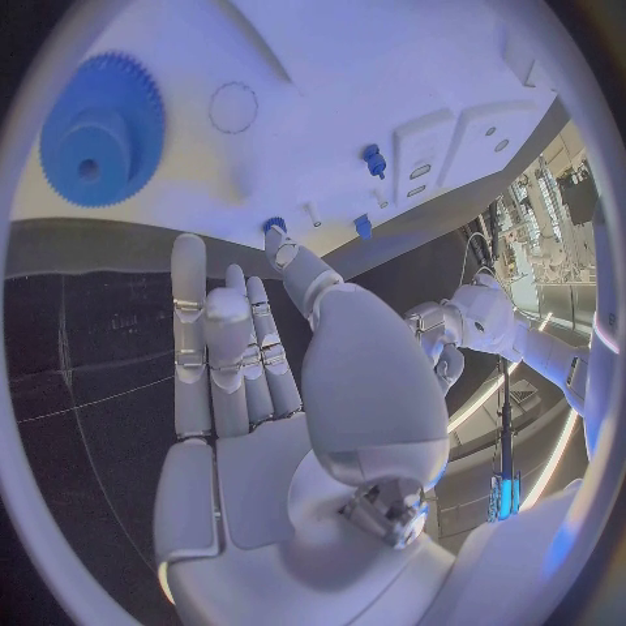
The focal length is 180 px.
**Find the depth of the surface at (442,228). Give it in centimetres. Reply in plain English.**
The depth of the surface at (442,228) is 40.7 centimetres.

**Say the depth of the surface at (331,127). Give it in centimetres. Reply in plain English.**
Relative to the camera, the surface at (331,127) sits at a depth of 8.4 centimetres.

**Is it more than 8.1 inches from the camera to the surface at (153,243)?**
No

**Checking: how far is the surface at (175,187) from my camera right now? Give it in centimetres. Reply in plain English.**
From the viewpoint of this photo, the surface at (175,187) is 7.8 centimetres away.

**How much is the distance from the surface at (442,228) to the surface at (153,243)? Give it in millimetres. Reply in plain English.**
The surface at (442,228) and the surface at (153,243) sit about 626 millimetres from each other.

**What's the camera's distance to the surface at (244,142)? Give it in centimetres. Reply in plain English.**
In camera coordinates, the surface at (244,142) has a depth of 7.6 centimetres.

